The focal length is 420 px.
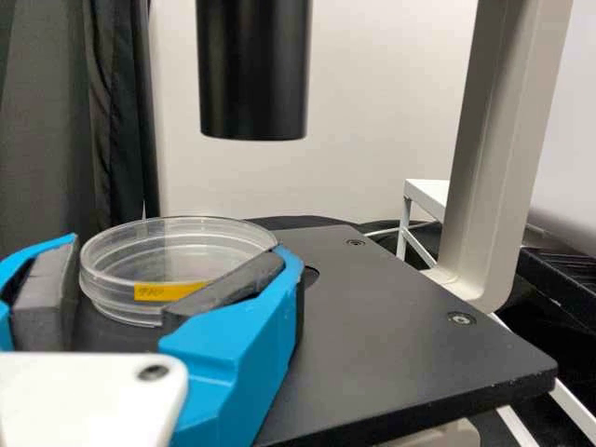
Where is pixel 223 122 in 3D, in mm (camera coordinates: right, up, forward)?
(-29, 40, 171)

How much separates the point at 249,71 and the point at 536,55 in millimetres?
133

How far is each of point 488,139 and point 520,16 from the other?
0.185 ft

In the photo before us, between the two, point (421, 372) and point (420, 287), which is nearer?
point (421, 372)

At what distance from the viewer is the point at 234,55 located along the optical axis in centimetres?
16.1

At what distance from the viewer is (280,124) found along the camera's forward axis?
0.170m

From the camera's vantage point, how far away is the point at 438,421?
0.141 m

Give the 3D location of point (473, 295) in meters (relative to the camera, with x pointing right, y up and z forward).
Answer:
(0.095, -0.040, 0.225)

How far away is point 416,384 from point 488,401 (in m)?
0.027

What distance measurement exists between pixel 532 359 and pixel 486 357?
1.7 cm

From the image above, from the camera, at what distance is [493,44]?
0.672 ft

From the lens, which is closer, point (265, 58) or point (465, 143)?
point (265, 58)

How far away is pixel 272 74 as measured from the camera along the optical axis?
0.164 meters

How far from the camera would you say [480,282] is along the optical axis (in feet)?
0.735

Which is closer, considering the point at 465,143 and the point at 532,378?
the point at 532,378

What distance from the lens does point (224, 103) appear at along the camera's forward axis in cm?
16.8

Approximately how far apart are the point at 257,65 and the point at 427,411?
0.451 ft

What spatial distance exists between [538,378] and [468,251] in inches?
3.34

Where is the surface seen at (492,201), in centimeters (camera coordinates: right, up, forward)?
(10.1, 0.9, 21.4)

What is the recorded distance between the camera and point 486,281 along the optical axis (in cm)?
22.2

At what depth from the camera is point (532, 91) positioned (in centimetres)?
19.7
